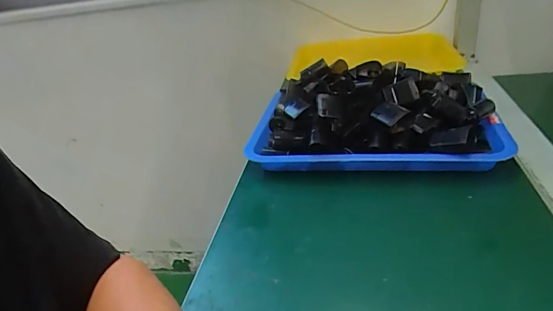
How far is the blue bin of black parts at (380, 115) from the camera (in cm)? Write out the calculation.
Opposite edges: (244, 147), (518, 147)
Actual size ~ 39.2 cm
Apparent size = 518 - 244 = 274 px
Focal length ~ 400 px
Distance = focal length * actual size / apparent size = 400 * 39.2 / 274 = 57.2 cm
